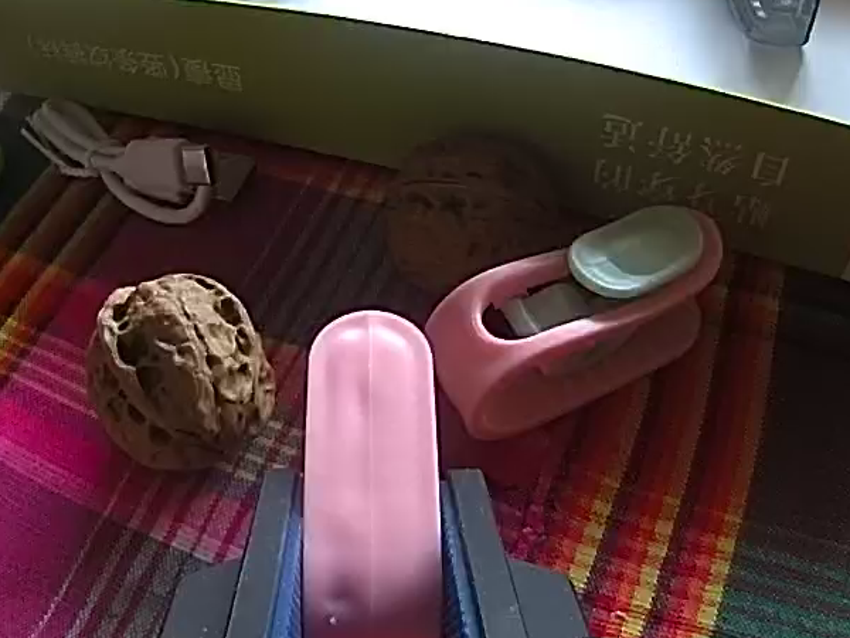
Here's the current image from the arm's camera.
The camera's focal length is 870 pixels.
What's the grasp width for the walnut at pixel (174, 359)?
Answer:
The walnut at pixel (174, 359) is roughly 2.8 cm across.
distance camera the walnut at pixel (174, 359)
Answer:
From the viewpoint of this photo, the walnut at pixel (174, 359) is 12.4 cm away.
